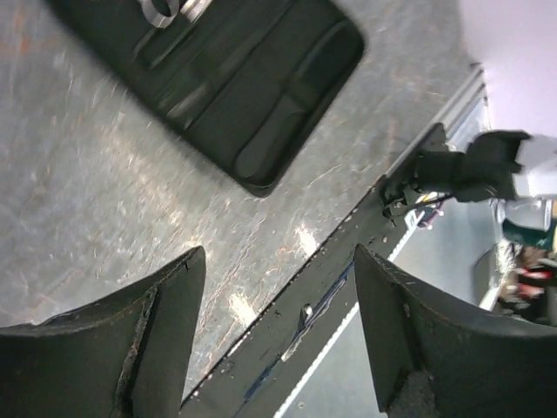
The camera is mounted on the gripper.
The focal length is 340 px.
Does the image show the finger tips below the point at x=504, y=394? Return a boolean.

False.

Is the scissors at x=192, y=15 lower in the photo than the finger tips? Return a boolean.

False.

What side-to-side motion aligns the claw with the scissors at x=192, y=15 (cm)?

It comes to 7 centimeters left.

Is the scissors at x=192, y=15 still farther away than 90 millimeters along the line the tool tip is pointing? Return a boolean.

True

